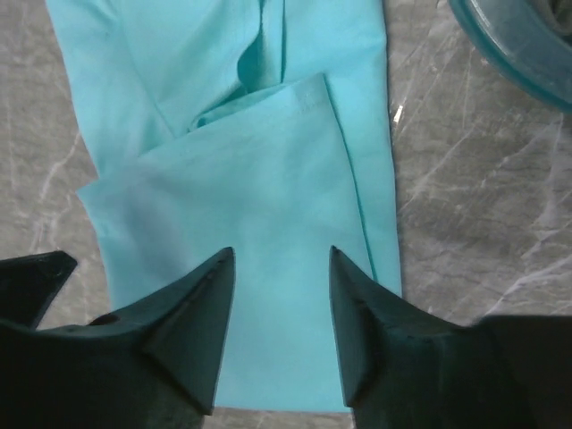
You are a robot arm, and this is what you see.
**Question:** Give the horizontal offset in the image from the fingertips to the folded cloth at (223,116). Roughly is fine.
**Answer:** Left: 4 cm

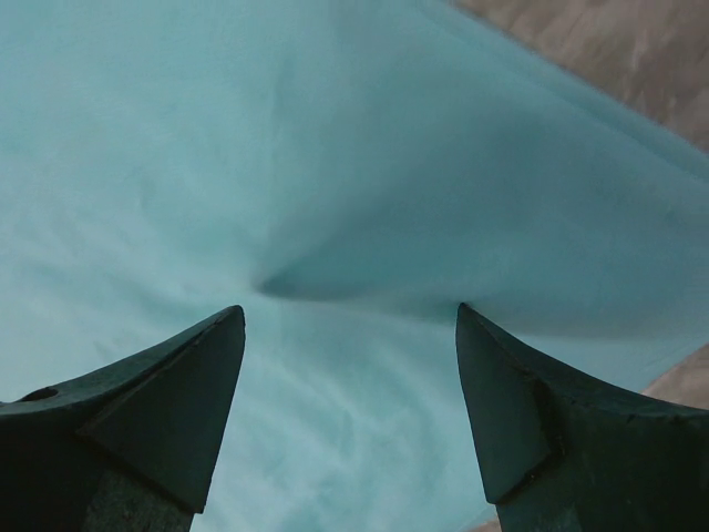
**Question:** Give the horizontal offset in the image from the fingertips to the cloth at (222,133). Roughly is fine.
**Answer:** Left: 4 cm

